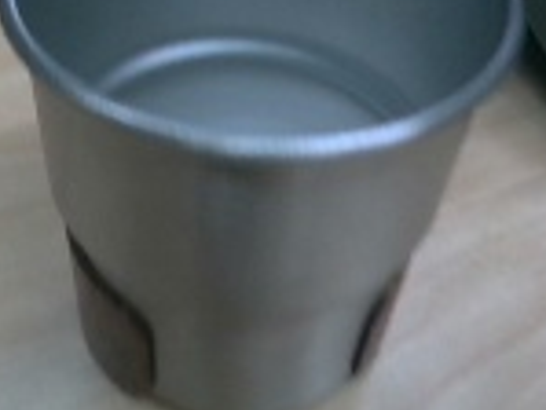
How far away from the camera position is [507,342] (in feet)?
0.595

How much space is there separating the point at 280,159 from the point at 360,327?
0.066 meters

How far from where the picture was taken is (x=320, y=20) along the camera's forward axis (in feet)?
0.543

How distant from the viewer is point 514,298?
0.189m

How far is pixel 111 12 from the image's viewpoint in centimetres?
15.3

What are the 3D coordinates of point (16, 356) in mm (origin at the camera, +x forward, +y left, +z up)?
(168, 55, -33)

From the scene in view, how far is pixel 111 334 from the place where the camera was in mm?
149

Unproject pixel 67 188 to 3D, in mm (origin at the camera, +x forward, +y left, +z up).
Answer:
(120, 32, 3)

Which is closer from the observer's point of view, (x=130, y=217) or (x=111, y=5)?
(x=130, y=217)

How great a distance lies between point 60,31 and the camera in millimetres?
140

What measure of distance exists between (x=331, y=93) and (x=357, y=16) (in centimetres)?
1.8

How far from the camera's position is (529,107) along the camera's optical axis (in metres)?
0.234

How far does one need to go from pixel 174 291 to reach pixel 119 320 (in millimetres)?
22

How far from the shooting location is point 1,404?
161 millimetres

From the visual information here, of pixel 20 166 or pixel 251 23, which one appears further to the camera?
pixel 20 166

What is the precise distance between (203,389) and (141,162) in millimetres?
64

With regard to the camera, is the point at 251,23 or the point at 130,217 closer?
the point at 130,217

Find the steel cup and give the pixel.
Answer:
(254, 129)
